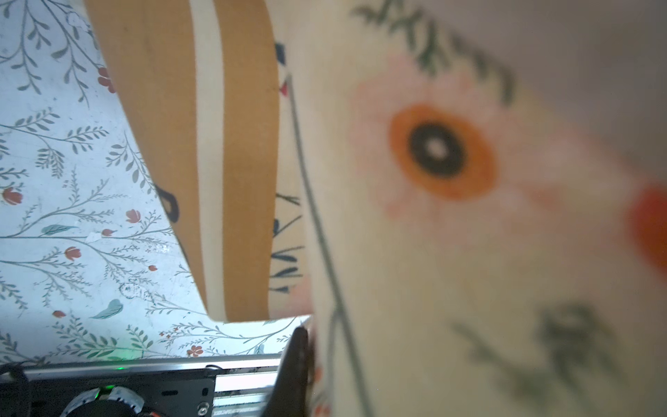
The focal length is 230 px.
Query: Work out how far point 129,275 is from the camera's viewpoint. (in inches)
Result: 8.7
Query: In three-dimensional space, how far apart are point 165,367 and point 197,352 in inches?
Result: 1.3
Query: How far into the scene is point 197,352, counting from the camera in inches?
Result: 10.0
Query: dist point 129,275 to point 60,92 in inches?
Result: 6.0
